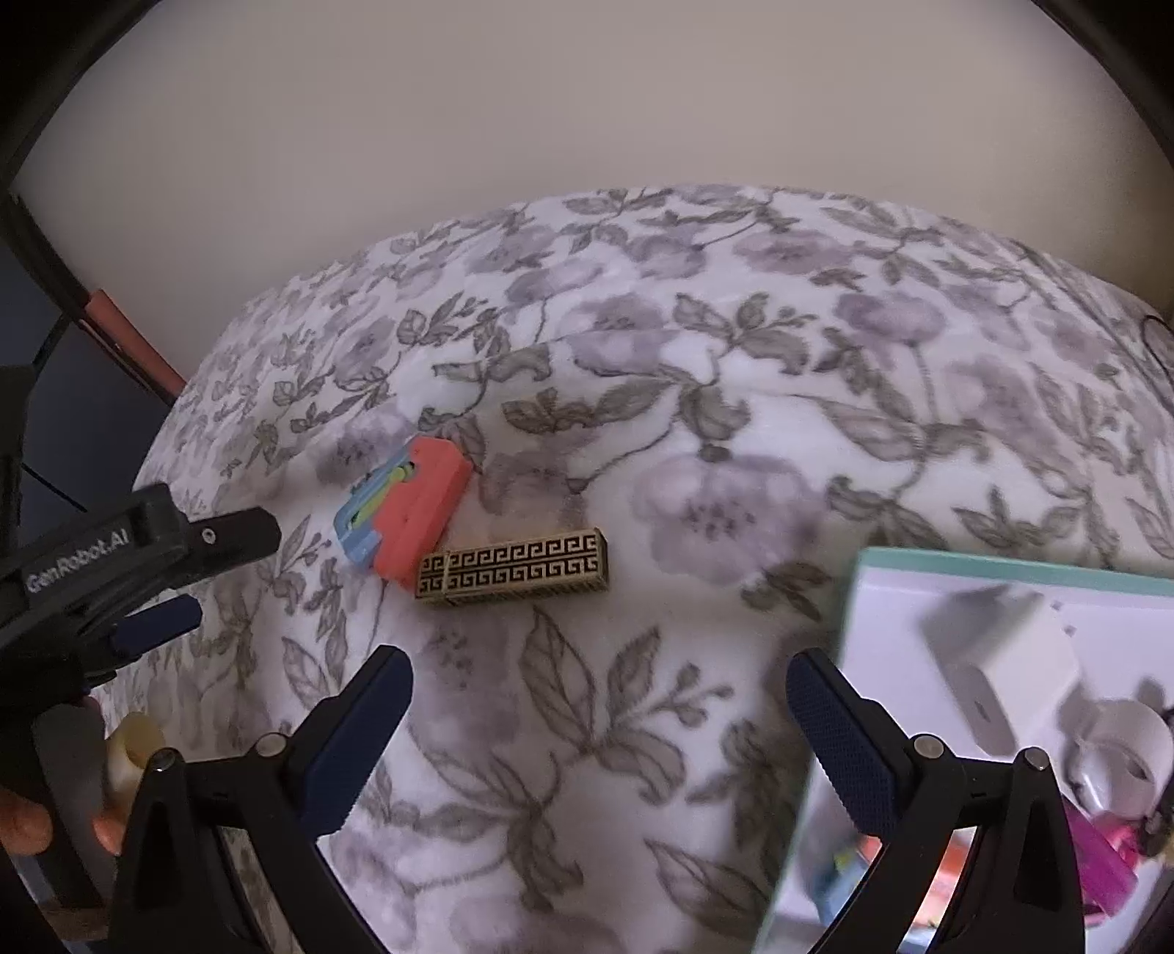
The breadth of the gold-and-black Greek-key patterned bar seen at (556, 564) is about 0.022 m.
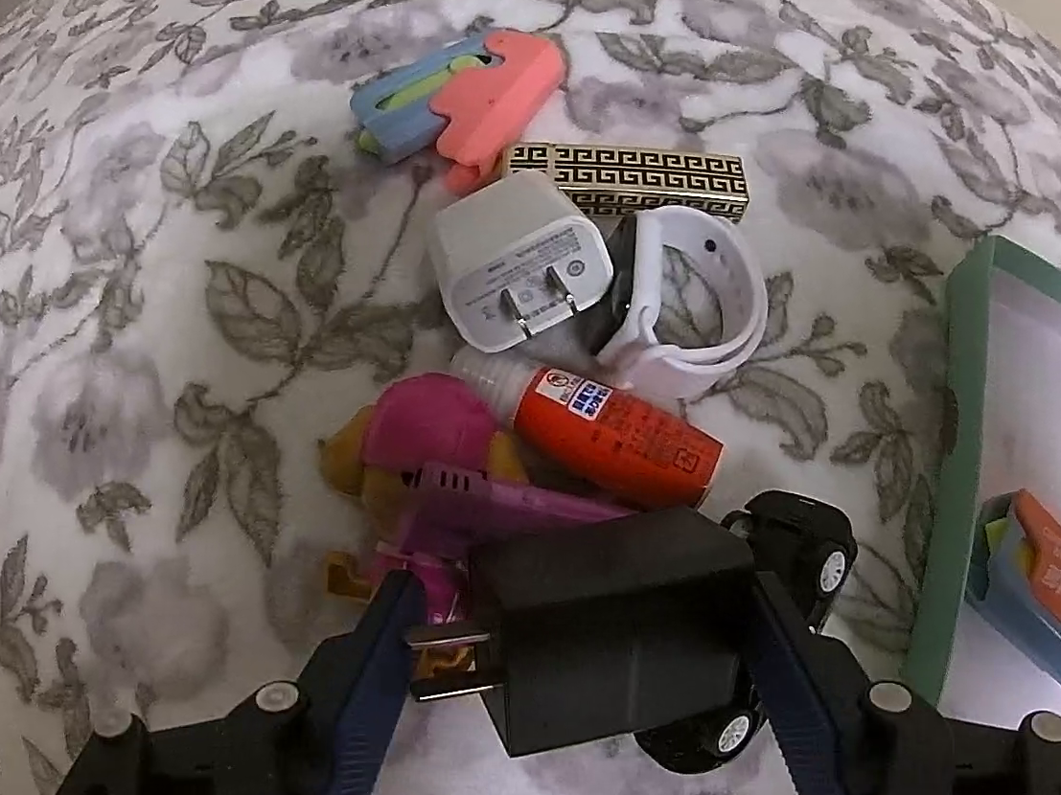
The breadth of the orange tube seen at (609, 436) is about 0.023 m.
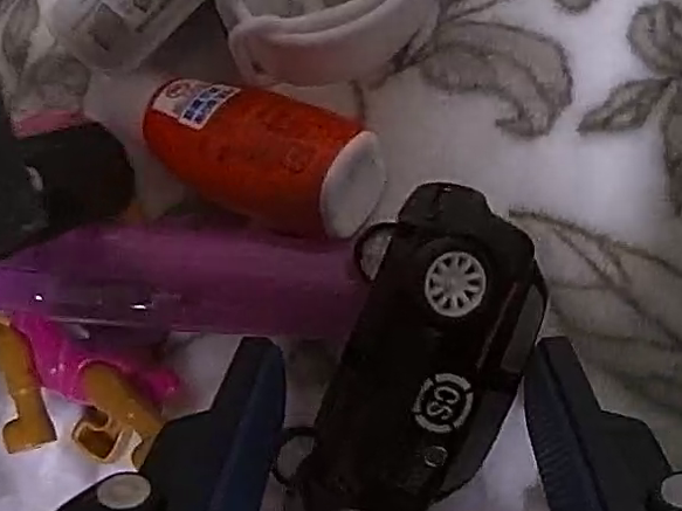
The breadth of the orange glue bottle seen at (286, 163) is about 0.025 m.
